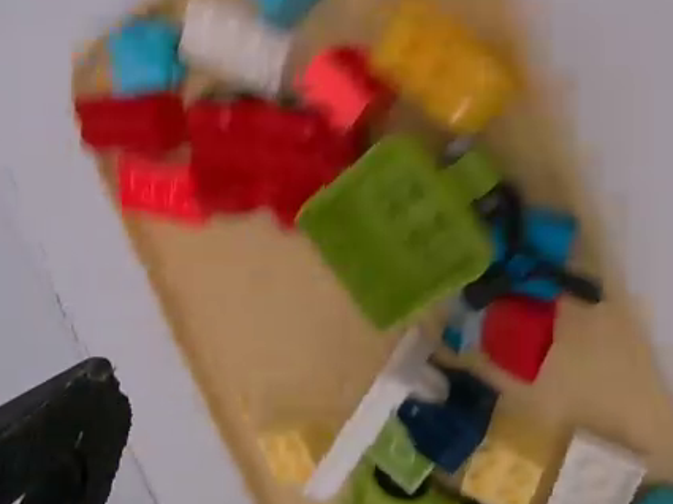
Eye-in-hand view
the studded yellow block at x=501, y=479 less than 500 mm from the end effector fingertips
Yes.
